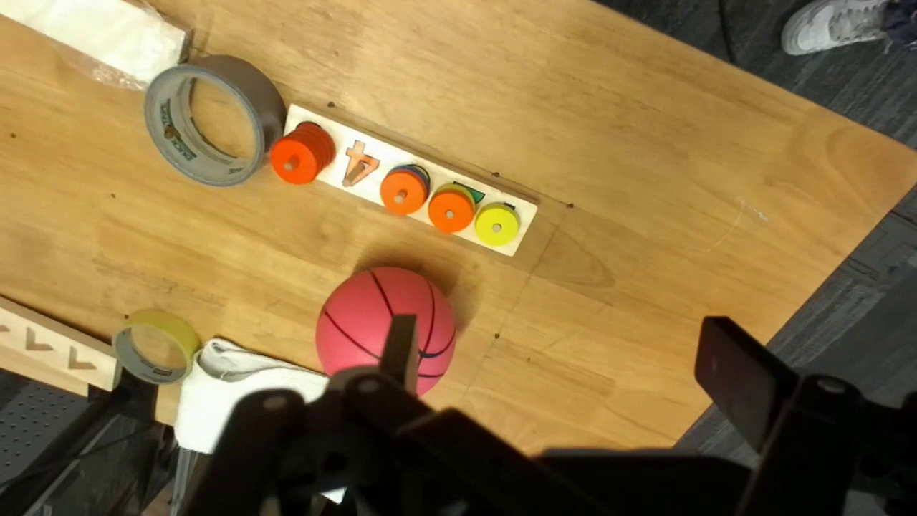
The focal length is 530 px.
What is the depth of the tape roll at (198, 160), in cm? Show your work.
Real size ≈ 9.8 cm
Opposite edges: (170, 163), (256, 68)
Apparent size = √((256 − 170)² + (163 − 68)²) = 128 px
Depth = focal length × real size / apparent size = 530 × 9.8 / 128 = 40.6 cm
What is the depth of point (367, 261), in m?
0.491
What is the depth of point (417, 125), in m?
0.421
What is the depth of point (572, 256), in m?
0.467
